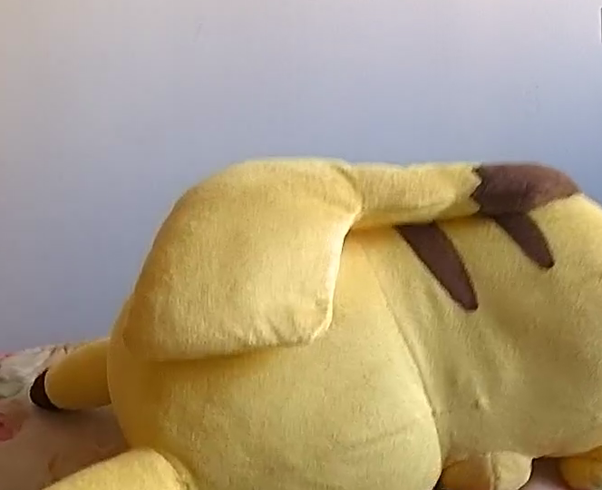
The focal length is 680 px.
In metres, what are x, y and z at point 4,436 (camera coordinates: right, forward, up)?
(-0.261, 0.526, -0.150)

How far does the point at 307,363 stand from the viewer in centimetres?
37.5

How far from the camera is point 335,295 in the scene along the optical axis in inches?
15.64

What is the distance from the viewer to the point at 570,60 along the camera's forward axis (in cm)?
136.1

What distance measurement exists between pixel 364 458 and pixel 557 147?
1200 millimetres

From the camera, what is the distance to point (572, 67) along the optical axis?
1363mm

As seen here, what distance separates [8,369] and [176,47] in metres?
0.87

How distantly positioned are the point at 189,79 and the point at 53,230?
43.5 cm

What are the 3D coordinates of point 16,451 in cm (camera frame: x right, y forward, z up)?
(-24.0, 50.6, -15.6)

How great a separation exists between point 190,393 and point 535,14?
1.26m

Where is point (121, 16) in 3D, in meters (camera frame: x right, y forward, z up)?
(-0.383, 1.333, 0.489)

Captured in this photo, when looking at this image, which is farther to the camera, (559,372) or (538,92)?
(538,92)

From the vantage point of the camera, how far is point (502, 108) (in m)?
1.39

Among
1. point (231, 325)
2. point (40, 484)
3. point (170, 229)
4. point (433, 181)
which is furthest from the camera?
point (40, 484)

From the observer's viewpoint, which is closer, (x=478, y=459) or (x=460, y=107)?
(x=478, y=459)

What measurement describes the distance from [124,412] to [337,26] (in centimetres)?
111.5

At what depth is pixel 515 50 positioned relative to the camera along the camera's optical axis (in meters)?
1.36

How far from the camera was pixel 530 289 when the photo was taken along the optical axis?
1.327 feet

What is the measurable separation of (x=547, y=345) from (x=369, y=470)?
0.14m

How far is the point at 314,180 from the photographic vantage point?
1.349ft

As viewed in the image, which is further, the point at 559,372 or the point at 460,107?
the point at 460,107

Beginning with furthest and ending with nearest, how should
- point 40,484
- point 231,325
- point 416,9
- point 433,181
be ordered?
point 416,9 → point 40,484 → point 433,181 → point 231,325

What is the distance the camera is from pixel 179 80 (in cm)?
136.6
